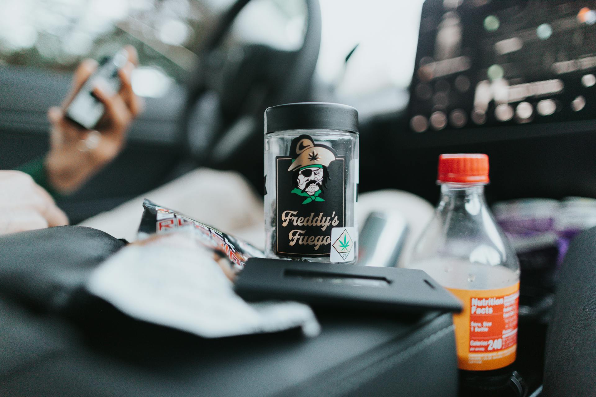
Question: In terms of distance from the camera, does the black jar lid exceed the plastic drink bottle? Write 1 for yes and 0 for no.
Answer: 0

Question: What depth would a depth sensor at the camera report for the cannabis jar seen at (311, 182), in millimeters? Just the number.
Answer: 291

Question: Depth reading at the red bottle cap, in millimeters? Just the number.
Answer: 299

